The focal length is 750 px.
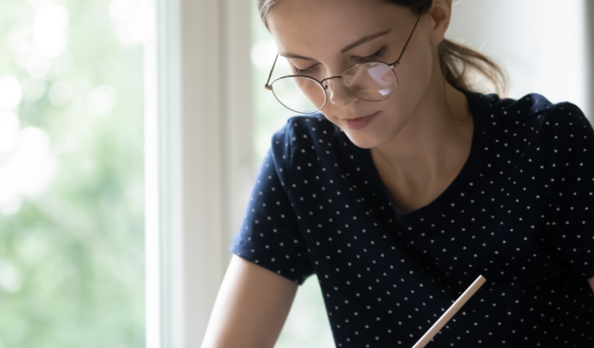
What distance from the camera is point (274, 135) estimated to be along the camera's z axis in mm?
1281

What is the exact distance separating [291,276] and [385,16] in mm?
439

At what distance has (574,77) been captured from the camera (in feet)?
6.91

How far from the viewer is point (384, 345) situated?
1154 mm

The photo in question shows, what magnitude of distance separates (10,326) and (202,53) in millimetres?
882

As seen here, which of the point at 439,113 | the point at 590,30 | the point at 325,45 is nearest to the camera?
the point at 325,45

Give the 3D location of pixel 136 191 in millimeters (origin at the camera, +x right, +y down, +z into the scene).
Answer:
(-454, 48, 2179)

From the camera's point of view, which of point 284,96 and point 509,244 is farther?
point 284,96

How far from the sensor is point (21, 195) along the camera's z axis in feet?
6.40

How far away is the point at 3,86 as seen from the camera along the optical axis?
1.91 m

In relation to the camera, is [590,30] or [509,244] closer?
[509,244]

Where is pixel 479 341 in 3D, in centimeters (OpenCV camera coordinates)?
(27, 25, 108)

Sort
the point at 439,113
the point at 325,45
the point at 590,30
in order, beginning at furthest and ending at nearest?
the point at 590,30 > the point at 439,113 > the point at 325,45

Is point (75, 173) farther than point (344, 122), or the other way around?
point (75, 173)

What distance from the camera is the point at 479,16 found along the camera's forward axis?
2234 millimetres

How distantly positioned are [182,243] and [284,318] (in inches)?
39.9

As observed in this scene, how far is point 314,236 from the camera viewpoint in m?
1.18

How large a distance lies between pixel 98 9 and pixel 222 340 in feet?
4.27

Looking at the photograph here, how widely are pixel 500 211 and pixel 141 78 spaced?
4.51ft

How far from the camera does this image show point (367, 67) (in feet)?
3.18

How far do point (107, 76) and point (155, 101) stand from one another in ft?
0.48

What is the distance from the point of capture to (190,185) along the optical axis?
7.08 feet

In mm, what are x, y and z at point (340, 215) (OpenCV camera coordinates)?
(69, 66, 1183)
